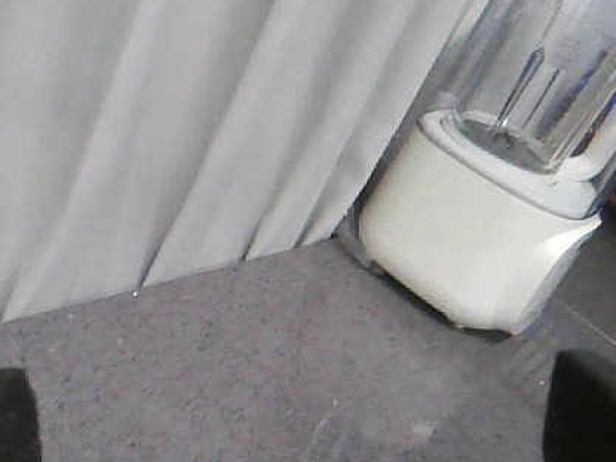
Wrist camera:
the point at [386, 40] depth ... 628 millimeters
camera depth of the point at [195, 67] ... 525 millimeters
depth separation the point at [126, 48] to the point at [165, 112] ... 98 millimeters
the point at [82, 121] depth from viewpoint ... 450 millimeters
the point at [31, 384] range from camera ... 473 millimeters
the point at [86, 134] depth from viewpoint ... 457 millimeters
